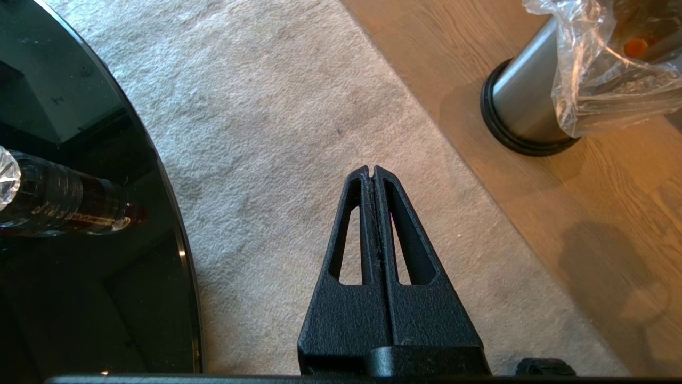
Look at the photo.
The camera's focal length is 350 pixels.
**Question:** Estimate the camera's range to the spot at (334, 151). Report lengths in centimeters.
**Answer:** 73.9 centimetres

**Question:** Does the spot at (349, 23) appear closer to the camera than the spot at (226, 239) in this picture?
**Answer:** no

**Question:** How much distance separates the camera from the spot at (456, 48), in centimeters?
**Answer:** 79.8 centimetres

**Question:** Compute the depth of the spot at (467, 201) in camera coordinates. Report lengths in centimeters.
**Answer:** 71.6 centimetres

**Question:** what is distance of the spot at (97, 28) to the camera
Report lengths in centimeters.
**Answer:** 80.7 centimetres

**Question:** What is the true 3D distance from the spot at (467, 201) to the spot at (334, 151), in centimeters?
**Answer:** 29.6 centimetres

